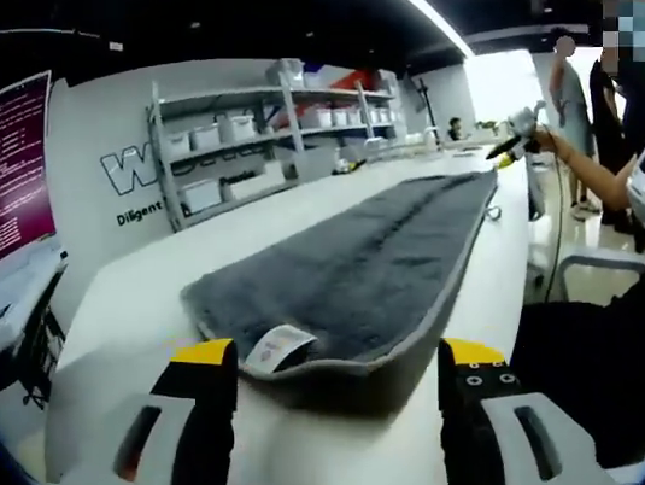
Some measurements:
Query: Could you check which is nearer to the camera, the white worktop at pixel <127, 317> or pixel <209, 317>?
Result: The nearer one is pixel <209, 317>.
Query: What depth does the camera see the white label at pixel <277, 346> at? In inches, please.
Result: The camera is 6.7in from the white label at pixel <277, 346>.
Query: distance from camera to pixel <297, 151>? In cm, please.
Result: I'd estimate 272.2cm.
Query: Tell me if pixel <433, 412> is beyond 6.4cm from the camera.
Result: yes
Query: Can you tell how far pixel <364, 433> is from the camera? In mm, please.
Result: The camera is 107mm from pixel <364, 433>.
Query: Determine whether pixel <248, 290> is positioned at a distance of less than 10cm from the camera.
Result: no
